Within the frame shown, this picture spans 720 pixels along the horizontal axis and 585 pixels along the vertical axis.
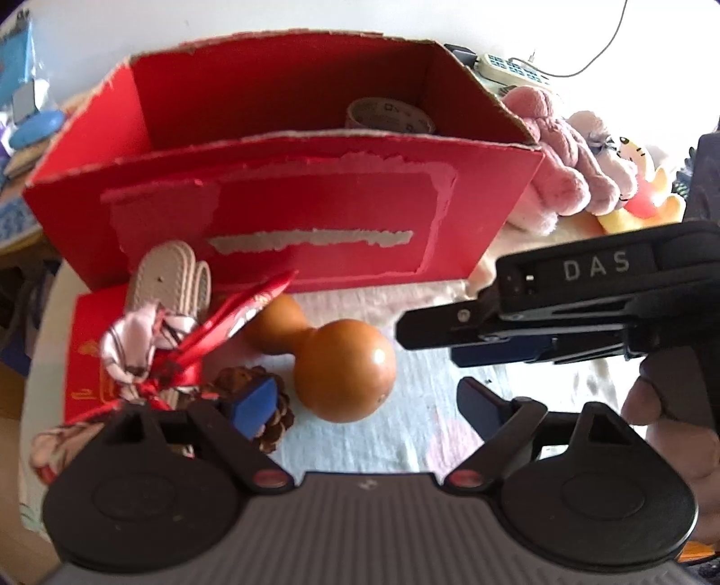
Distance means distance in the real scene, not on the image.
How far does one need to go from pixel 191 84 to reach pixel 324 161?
0.220 meters

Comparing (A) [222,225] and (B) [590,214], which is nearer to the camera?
(A) [222,225]

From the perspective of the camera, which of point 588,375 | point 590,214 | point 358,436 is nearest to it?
point 358,436

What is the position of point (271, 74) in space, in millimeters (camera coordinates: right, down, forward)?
(-92, -205, 245)

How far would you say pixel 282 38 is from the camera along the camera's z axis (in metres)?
0.216

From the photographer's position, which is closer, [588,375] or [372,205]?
[372,205]

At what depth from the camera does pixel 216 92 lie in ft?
0.805

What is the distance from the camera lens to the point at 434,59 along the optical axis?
248mm

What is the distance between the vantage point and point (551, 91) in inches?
20.16

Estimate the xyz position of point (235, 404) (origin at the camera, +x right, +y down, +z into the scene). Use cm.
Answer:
(-4.6, 3.5, 10.3)

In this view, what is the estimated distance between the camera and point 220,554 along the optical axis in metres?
0.037

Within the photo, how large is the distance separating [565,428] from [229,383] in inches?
6.19

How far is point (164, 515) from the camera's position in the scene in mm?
42

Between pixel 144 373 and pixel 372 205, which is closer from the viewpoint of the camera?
pixel 144 373

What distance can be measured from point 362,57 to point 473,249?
20.4 cm

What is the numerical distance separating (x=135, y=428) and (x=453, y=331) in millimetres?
119

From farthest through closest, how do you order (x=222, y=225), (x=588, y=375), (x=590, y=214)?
1. (x=590, y=214)
2. (x=588, y=375)
3. (x=222, y=225)

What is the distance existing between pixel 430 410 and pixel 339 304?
9.5cm

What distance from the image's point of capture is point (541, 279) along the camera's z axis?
0.291 ft

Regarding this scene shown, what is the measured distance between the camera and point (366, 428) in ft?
0.640

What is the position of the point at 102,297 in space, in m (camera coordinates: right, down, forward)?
(-0.172, -0.002, 0.163)

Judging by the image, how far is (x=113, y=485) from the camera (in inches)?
1.77

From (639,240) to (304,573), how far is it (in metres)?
0.109
